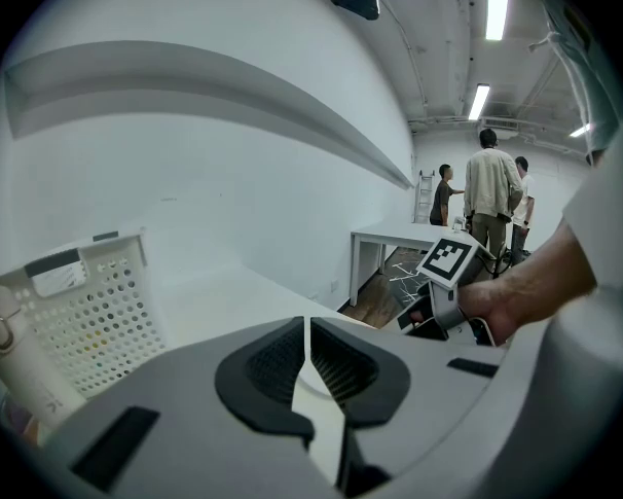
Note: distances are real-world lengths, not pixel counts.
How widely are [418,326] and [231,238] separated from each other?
0.604 m

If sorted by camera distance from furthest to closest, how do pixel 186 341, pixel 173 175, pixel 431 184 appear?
pixel 431 184 → pixel 173 175 → pixel 186 341

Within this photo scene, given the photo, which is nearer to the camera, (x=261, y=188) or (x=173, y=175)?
(x=173, y=175)

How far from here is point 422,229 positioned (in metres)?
1.294

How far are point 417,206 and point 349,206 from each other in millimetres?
3823

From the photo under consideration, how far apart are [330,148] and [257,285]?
94.2 centimetres

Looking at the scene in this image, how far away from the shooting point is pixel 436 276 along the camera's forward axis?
0.170 metres

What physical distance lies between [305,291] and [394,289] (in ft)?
1.891

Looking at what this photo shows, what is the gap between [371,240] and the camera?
1220 mm

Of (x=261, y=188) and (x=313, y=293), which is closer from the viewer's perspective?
(x=261, y=188)

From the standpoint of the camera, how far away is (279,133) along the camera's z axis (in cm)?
61.2

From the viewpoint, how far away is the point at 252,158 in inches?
21.65

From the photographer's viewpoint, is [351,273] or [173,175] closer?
[173,175]

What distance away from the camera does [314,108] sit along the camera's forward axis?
613 millimetres

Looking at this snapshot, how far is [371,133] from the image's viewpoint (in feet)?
3.418

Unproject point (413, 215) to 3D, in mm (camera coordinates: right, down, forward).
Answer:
(2912, -957, 3942)

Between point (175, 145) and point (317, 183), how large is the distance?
2.329ft

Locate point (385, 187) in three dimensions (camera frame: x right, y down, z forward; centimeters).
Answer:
(99.0, -82.6, 190.4)

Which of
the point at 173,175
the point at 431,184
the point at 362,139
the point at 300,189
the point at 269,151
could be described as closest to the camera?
the point at 173,175

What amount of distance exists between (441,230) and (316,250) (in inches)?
49.09

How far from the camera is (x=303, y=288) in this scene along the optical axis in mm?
934

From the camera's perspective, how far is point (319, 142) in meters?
0.822

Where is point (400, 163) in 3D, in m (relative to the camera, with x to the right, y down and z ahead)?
(1.328, -1.280, 1.966)
